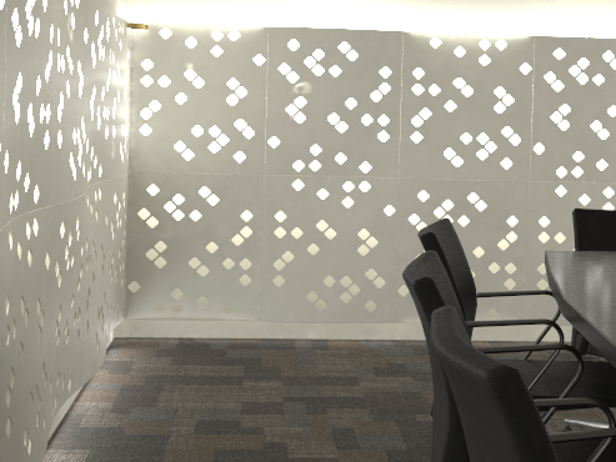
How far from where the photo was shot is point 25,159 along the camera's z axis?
277cm

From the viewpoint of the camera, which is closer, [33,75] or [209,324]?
[33,75]

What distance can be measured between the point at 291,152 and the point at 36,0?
2283 millimetres

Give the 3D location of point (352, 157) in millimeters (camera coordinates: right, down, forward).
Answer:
(201, -326, 4919)

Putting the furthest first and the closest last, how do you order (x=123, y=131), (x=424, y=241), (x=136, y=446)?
(x=123, y=131), (x=136, y=446), (x=424, y=241)

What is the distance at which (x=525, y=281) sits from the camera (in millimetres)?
4997

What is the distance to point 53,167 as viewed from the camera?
10.1 feet

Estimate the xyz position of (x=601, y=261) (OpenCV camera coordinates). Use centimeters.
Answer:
(79, 8, 296)

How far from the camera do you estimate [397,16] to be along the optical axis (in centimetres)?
498

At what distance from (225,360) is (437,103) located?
4.78ft

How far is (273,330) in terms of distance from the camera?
201 inches

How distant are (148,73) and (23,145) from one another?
215cm

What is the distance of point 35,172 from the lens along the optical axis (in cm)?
290

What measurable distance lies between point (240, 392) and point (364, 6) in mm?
1883

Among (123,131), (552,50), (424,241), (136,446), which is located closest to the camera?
(424,241)

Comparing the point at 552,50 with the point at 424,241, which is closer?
the point at 424,241

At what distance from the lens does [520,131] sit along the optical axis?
4.92 metres

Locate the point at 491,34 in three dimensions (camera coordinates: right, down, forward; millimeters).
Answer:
(819, -877, 4866)

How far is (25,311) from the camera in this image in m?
3.08

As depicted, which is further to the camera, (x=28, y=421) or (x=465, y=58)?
(x=465, y=58)

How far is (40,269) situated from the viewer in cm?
299

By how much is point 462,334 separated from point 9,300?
4.58ft

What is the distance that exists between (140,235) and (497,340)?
67.3 inches
